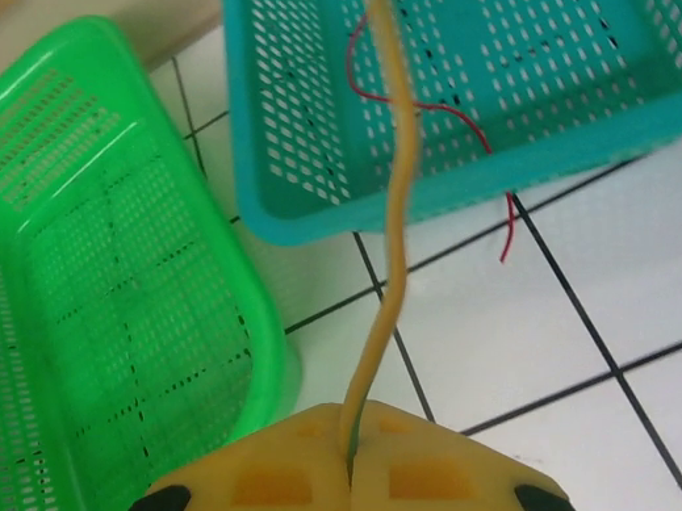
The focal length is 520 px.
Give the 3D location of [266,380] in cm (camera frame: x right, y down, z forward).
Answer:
(-3.4, 5.6, 23.6)

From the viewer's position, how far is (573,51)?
32.2 centimetres

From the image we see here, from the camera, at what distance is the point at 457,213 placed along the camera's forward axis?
1.066 ft

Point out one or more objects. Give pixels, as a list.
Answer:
- reddish-brown wire [476, 130]
- yellowish wire [392, 248]

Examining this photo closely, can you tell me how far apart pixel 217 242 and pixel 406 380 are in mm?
136

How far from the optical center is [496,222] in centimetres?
31.4

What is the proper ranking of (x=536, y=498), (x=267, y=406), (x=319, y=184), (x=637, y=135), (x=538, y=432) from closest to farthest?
1. (x=536, y=498)
2. (x=637, y=135)
3. (x=267, y=406)
4. (x=538, y=432)
5. (x=319, y=184)

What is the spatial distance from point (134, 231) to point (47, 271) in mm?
99

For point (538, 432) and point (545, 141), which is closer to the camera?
point (545, 141)

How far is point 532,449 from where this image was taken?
10.69 inches

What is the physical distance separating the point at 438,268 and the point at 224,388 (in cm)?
16.4

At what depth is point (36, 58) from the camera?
402 mm

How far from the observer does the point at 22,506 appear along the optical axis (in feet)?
1.131

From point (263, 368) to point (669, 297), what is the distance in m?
0.209

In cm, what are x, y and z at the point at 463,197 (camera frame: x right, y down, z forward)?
(5.1, -2.4, 21.7)

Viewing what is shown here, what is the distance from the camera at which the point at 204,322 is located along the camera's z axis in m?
0.374

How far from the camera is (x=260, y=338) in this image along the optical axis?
0.798 feet

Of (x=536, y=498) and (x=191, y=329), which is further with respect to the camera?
(x=191, y=329)
